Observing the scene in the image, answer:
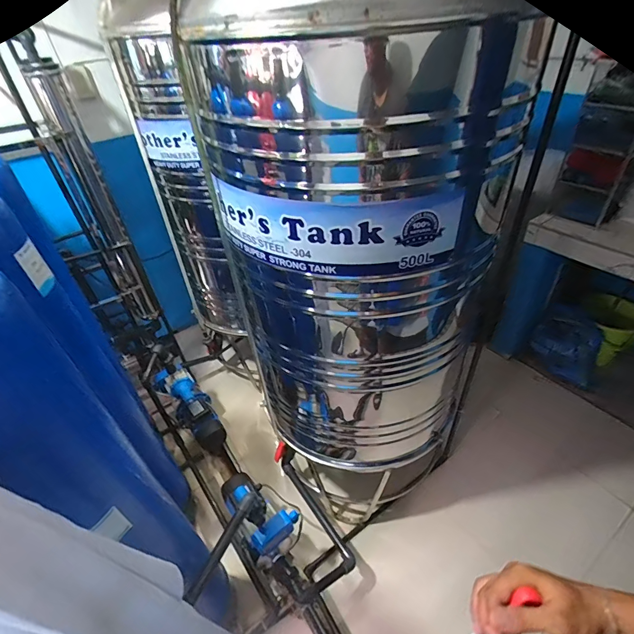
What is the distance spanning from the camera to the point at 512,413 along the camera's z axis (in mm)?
2096

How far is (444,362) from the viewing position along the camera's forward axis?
1133mm

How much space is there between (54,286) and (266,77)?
0.666 metres

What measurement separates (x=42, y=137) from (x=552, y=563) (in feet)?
8.903

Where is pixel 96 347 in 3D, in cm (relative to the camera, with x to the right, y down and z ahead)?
(-60.6, 8.3, 100.8)

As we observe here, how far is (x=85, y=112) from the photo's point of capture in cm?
171.8

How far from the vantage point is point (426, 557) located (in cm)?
152.0

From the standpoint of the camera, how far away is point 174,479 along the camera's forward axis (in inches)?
56.72

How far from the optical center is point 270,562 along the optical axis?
1335 mm

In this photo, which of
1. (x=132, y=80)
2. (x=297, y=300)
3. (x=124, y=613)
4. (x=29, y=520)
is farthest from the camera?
(x=132, y=80)

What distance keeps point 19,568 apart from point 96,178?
4.969ft

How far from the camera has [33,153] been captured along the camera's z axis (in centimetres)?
173.8

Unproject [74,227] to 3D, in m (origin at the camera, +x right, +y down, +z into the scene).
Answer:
(-1.351, -0.497, 2.035)

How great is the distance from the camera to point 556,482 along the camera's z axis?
1.827 metres

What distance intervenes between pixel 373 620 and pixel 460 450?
89.2 cm

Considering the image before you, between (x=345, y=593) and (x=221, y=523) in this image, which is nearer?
(x=345, y=593)

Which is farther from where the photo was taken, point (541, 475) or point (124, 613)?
point (541, 475)

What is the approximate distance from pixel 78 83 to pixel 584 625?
228.8 centimetres

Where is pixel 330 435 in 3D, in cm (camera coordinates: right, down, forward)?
(4.9, 41.2, 127.4)

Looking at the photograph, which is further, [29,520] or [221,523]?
[221,523]

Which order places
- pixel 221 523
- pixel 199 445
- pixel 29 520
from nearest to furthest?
pixel 29 520
pixel 221 523
pixel 199 445

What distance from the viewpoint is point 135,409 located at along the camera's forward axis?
46.86 inches

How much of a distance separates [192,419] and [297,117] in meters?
1.465
